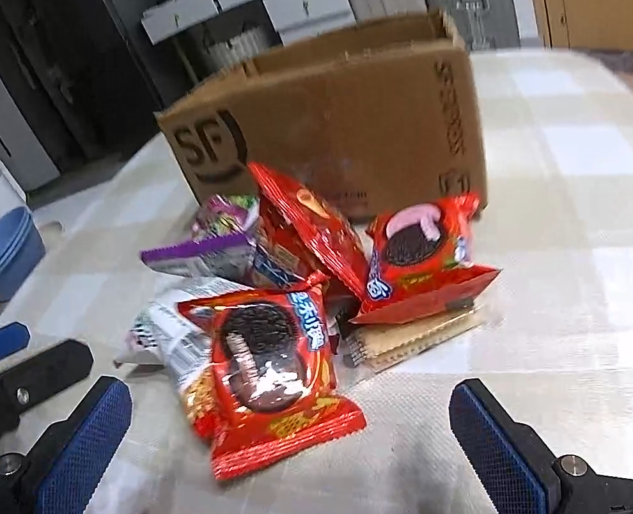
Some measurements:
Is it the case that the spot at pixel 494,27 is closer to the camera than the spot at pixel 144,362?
No
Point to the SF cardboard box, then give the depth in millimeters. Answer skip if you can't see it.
335,130, 236 millimeters
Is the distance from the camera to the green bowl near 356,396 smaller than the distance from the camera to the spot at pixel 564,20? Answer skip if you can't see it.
skip
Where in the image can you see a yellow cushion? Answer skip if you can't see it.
skip
